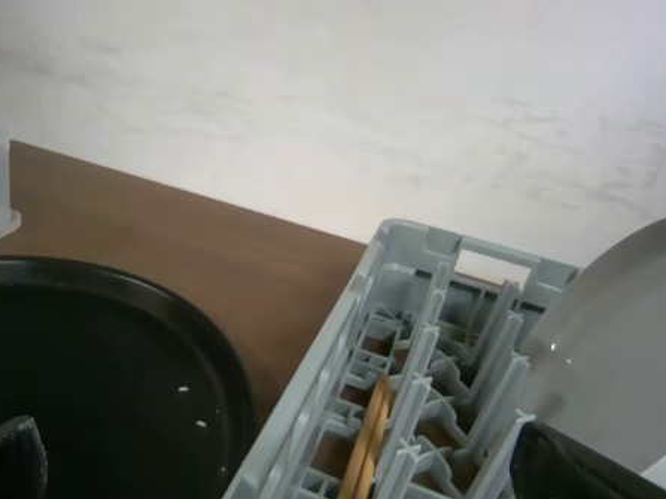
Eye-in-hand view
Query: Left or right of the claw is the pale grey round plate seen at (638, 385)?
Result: Right
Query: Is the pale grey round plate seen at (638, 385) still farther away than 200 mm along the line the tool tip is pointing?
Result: No
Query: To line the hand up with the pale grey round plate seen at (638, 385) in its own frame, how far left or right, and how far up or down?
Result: 195 mm right, 93 mm down
